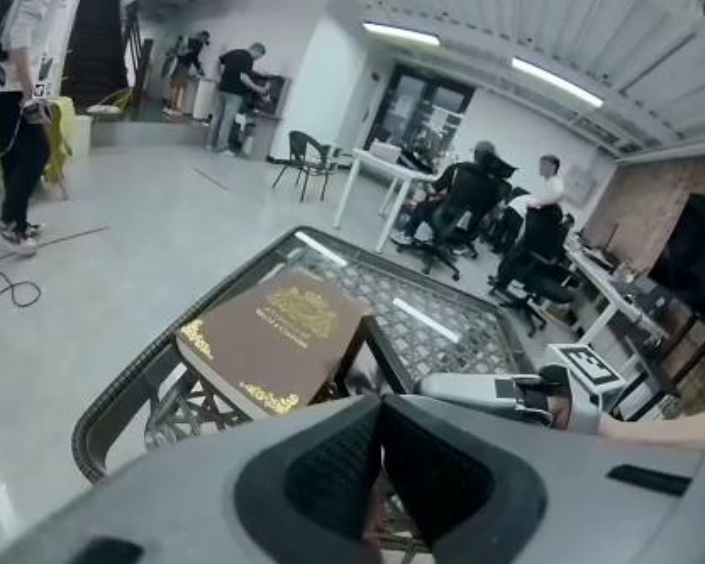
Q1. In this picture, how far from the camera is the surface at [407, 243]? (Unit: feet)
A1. 8.2 feet

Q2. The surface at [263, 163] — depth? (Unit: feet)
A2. 11.4 feet

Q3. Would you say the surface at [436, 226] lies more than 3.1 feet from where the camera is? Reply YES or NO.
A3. YES

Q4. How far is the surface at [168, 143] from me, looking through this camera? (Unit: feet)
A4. 9.8 feet

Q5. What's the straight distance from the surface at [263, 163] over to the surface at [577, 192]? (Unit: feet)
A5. 17.2 feet

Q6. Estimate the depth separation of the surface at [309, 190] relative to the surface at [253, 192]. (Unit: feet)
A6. 2.0 feet

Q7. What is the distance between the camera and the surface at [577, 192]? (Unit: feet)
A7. 11.0 feet

